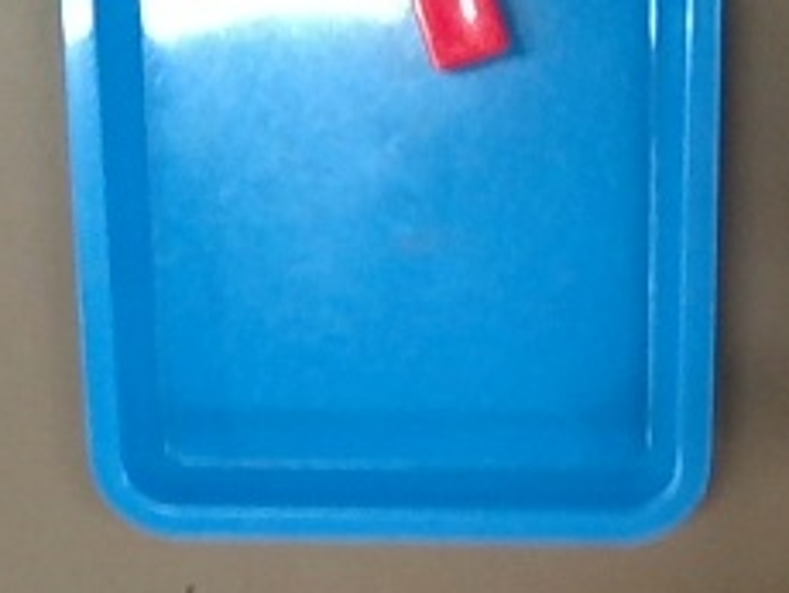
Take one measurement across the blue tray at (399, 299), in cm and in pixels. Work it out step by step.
Real size ≈ 26.1 cm
Edges: (73, 128), (715, 128)
Size in the image = 715 - 73 = 642 px
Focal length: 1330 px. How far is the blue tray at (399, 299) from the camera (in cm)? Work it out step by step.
Depth = focal length · real size / size in the image = 1330 · 26.1 / 642 = 54.1 cm
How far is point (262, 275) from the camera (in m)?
0.577
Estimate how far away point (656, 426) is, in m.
0.572
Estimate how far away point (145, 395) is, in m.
0.579
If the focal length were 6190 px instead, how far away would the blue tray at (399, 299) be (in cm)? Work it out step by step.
Depth = focal length · real size / size in the image = 6190 · 26.1 / 642 = 251.6 cm
